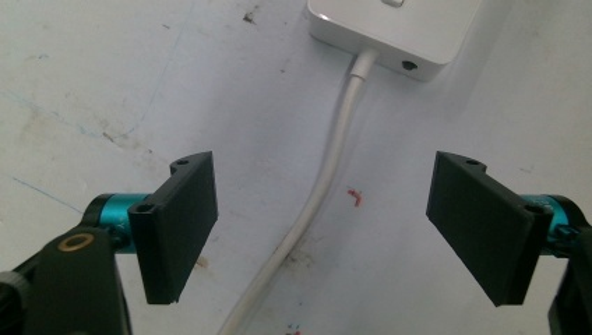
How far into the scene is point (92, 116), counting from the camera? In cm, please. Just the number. 21.0
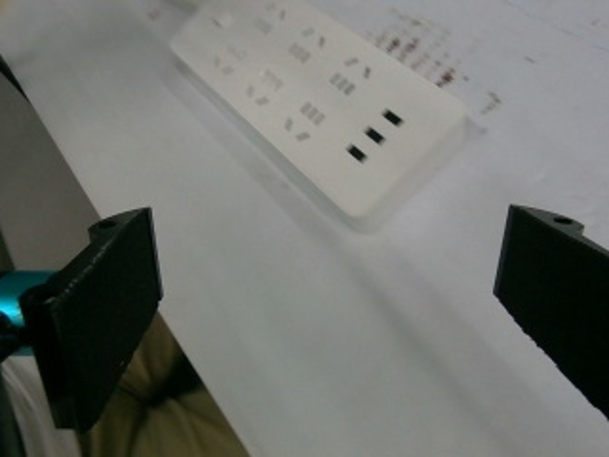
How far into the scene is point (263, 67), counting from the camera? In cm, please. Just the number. 27.5
